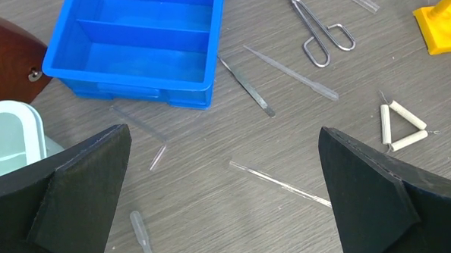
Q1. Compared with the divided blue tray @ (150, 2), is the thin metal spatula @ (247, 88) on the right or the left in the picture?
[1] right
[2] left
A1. 1

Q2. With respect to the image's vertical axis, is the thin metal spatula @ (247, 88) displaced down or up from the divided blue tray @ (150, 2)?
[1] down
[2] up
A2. 1

